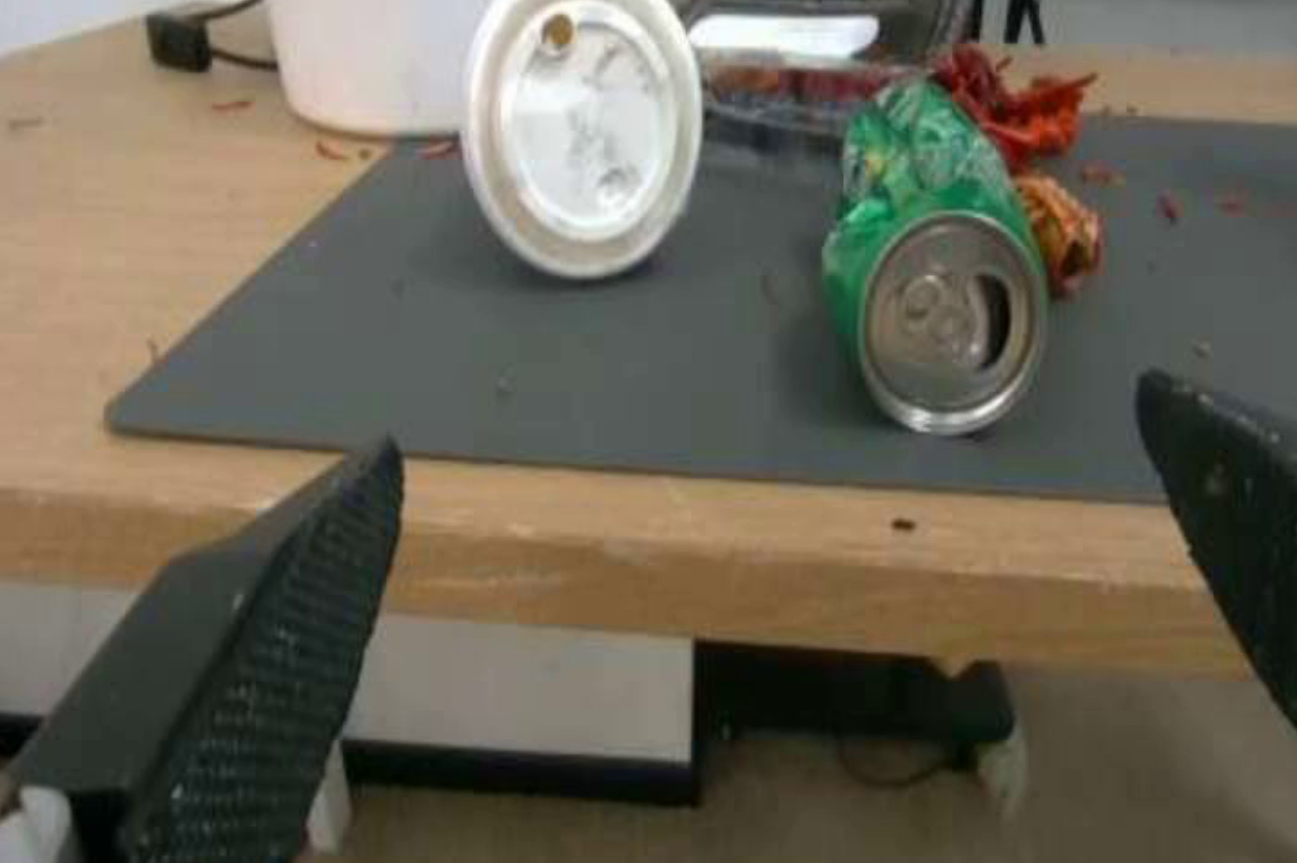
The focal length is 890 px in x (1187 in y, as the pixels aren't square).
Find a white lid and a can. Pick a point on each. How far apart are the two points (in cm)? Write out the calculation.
White lid: at (585, 96), depth ≈ 32.3 cm
Can: at (936, 281), depth ≈ 25.0 cm
Offset in the image plane ≈ 12.2 cm
Depth offset = 32.3 - 25.0 = 7.3 cm
Total distance = √(offset in the image plane² + depth offset²) = √(12.2² + 7.3²) = 14.2 cm
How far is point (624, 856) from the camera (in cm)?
109.4
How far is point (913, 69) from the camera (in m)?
0.50
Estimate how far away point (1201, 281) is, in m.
0.37
